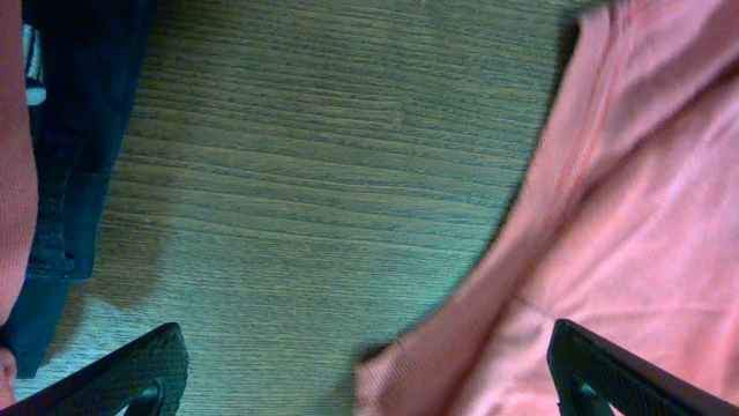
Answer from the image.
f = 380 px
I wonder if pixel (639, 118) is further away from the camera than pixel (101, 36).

Yes.

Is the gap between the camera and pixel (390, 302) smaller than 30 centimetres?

Yes.

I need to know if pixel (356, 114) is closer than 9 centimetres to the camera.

No.

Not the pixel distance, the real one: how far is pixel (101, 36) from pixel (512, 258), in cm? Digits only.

17.3

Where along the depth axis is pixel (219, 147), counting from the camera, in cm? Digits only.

14.7

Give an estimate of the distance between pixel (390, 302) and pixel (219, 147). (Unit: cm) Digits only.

9.7

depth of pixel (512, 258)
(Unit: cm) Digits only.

16.9

